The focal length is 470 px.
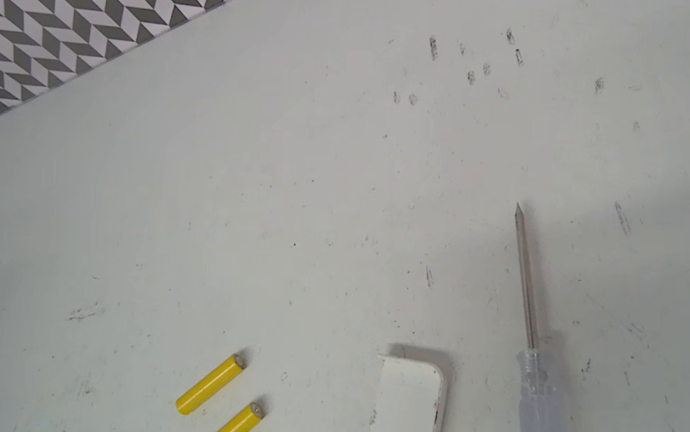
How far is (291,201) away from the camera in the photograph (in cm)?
31.6

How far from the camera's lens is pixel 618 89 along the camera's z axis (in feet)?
0.76

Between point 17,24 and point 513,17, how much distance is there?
1.759 ft

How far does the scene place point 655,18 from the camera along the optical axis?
9.43 inches

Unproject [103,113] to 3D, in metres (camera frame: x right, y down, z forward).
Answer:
(-0.237, -0.095, 0.499)

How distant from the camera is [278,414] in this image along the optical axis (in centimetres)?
25.0

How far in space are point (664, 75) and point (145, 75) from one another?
44.7 centimetres

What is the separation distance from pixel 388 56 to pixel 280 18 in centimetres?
13.1

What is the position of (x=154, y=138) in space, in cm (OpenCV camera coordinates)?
(-16.4, -6.2, 43.3)

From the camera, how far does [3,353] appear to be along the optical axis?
0.40 meters

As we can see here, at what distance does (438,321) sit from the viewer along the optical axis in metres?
0.23

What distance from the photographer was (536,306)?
205 mm

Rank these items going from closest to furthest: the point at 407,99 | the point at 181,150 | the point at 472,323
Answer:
the point at 472,323
the point at 407,99
the point at 181,150

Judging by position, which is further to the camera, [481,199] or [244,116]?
[244,116]

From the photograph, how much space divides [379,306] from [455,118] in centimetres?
11.6

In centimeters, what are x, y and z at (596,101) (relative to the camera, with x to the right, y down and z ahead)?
(13.5, -5.7, 23.6)

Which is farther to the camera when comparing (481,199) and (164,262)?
(164,262)

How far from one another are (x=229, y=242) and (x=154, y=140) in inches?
6.18

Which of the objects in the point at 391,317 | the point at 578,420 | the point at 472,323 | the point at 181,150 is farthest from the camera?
the point at 181,150

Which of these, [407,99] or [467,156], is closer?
[467,156]

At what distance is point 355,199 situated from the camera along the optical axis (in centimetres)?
28.9

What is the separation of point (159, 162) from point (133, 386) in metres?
0.18

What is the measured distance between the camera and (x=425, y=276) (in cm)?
24.0
